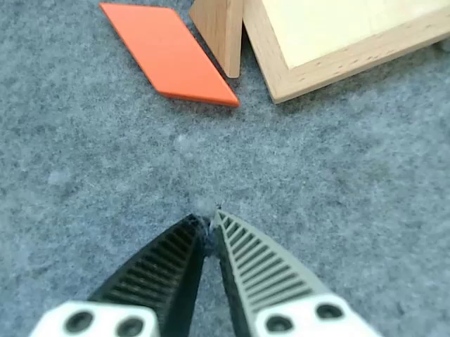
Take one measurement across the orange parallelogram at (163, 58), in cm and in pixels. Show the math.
True size: about 2.5 cm
Endpoints: (144, 72), (193, 37)
Apparent size = sqrt((193 - 144)^2 + (72 - 37)^2) = 60 px
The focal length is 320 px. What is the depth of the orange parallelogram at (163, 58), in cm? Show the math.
Distance = focal length * true size / apparent size = 320 * 2.5 / 60 = 13.3 cm
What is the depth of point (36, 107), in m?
0.153
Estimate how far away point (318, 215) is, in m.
0.128
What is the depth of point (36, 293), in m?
0.149
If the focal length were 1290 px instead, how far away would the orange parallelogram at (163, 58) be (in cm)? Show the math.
Distance = focal length * true size / apparent size = 1290 * 2.5 / 60 = 53.8 cm
